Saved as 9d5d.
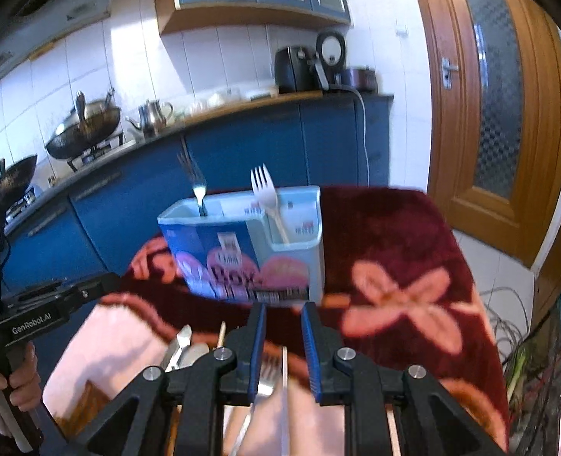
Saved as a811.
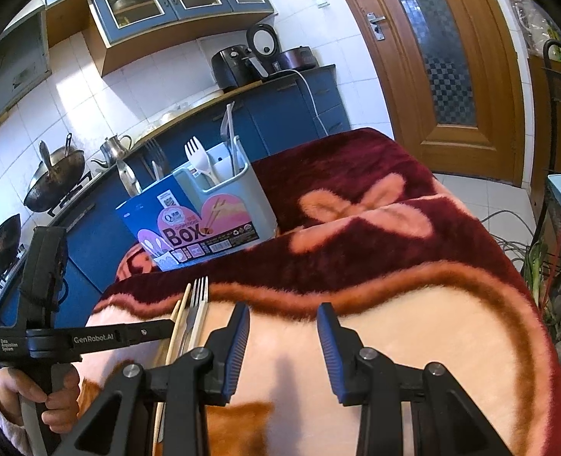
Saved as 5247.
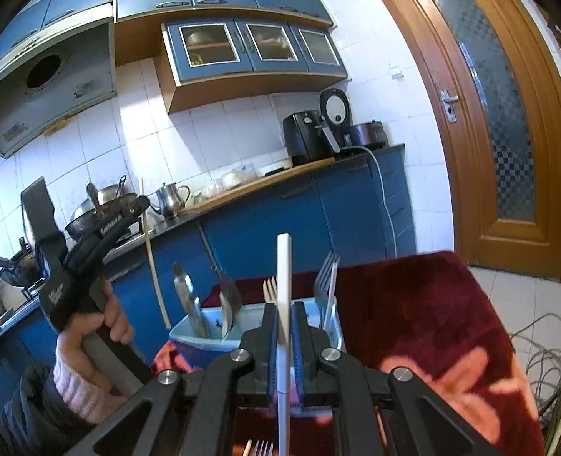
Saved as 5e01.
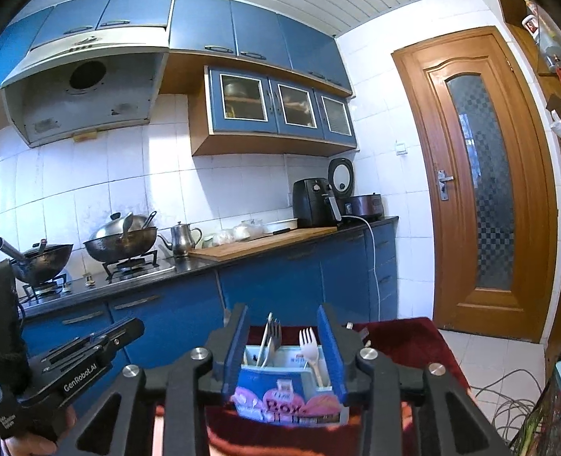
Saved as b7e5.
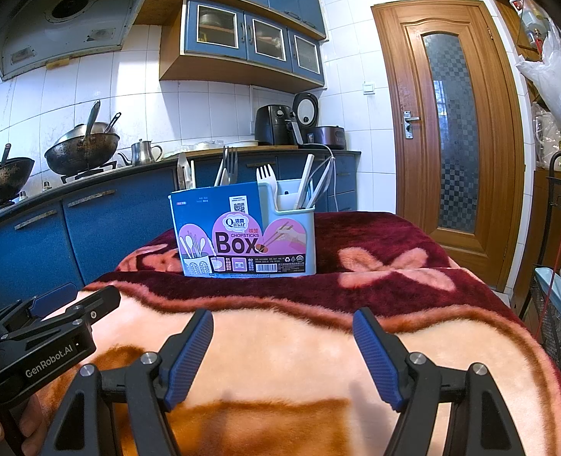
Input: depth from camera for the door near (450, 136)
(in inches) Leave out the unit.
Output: 40.9
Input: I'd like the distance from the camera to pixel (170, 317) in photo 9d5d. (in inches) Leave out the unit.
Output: 10.4
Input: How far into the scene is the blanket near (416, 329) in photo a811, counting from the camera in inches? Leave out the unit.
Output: 4.7
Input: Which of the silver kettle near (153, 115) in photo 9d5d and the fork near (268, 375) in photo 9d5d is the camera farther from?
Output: silver kettle
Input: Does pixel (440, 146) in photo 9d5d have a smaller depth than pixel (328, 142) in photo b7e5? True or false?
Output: true
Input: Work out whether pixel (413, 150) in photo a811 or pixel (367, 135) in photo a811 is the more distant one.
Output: pixel (413, 150) in photo a811
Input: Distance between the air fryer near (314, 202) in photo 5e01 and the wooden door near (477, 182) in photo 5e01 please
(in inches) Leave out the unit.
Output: 38.8
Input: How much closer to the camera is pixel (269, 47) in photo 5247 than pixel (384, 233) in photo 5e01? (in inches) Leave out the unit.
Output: 16.5
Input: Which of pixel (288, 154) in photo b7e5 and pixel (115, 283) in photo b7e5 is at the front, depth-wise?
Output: pixel (115, 283) in photo b7e5
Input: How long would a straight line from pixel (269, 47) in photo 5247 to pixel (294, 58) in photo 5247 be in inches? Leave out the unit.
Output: 6.2
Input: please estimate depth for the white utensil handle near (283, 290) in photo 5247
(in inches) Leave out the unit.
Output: 4.9
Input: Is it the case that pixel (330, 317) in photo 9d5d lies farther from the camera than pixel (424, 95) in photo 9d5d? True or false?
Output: false
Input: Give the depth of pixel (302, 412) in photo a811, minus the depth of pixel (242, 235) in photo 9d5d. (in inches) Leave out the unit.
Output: -4.5
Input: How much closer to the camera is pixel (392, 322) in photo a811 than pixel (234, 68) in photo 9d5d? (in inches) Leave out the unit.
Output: 37.0
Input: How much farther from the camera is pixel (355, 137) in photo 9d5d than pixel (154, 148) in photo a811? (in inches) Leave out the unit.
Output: 33.1
